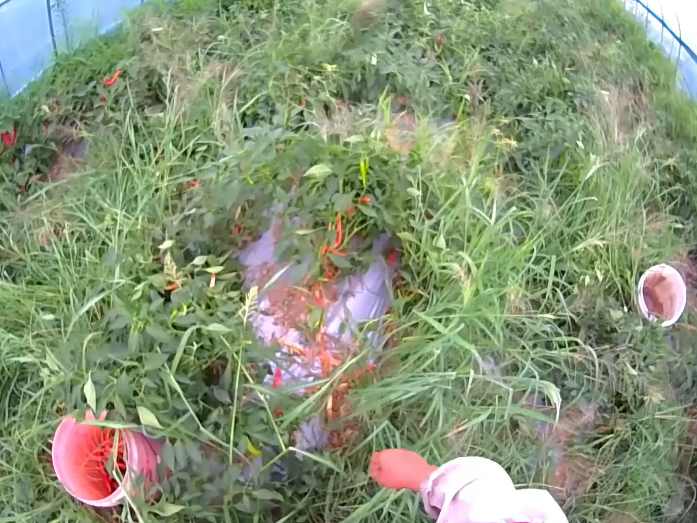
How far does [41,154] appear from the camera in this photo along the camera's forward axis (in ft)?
5.189

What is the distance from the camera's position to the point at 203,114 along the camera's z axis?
64.53 inches

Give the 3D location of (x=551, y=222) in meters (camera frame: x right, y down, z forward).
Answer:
(0.879, -0.159, 1.478)

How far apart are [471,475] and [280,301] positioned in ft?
3.661

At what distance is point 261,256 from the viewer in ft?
5.243

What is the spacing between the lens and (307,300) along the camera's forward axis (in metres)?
1.491

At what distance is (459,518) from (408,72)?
207.0cm

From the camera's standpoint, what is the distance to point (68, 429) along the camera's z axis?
0.811 metres

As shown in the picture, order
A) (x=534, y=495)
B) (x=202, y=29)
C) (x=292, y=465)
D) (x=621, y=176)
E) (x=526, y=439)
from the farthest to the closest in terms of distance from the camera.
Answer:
(x=202, y=29)
(x=621, y=176)
(x=526, y=439)
(x=292, y=465)
(x=534, y=495)

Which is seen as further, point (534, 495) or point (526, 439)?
point (526, 439)

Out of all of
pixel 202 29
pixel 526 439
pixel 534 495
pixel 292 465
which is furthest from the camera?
pixel 202 29

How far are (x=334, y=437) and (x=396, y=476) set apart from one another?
801 mm

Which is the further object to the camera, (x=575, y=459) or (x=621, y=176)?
(x=621, y=176)

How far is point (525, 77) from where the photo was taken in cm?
216.3

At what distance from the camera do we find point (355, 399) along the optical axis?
1.186 meters

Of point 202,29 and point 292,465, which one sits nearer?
point 292,465

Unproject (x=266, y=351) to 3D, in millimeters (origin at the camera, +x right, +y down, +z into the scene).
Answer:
(-243, 272, 1107)

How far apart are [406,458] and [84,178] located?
183.9 cm

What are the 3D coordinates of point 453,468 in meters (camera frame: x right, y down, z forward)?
(0.158, 0.310, 0.494)

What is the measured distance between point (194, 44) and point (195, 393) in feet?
5.941

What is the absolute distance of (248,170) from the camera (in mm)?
1273

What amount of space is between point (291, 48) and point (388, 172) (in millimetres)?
1194

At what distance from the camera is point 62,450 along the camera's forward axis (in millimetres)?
798
